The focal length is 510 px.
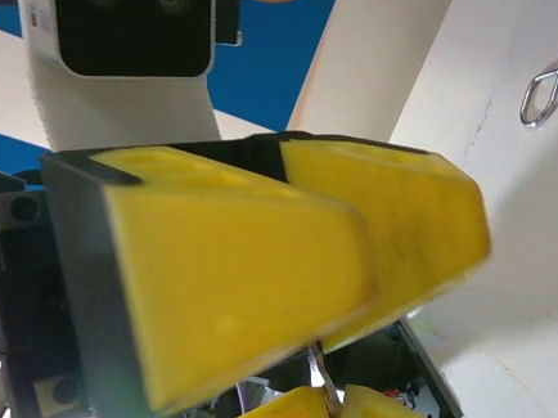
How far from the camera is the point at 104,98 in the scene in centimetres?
14.7

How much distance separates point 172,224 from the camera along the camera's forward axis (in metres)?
0.072

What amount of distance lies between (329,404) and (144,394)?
1.15 inches

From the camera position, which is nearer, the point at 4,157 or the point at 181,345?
the point at 181,345

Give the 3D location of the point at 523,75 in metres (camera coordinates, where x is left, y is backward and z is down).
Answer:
(-0.215, -0.427, -0.118)

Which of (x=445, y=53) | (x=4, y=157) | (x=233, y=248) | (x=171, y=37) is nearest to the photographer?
(x=233, y=248)

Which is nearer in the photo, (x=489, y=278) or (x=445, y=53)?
(x=489, y=278)

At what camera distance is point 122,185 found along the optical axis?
0.076 m

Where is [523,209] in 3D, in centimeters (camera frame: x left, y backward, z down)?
(-18.9, -37.3, 0.0)

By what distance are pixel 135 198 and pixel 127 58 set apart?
0.080 meters

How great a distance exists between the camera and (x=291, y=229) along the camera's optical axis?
0.069 m

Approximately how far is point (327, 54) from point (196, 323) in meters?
0.645

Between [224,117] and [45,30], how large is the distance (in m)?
0.561

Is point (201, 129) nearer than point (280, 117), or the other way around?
point (201, 129)

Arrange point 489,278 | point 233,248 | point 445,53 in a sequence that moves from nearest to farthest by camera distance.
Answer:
point 233,248, point 489,278, point 445,53

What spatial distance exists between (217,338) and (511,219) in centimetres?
36.8

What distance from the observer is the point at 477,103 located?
0.487 m

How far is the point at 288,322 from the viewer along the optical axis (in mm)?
69

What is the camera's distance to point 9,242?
0.127m

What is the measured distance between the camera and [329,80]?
68.5cm

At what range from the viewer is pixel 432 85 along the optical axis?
597 millimetres

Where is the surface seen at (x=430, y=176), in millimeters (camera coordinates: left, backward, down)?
(-31, -100, -6)
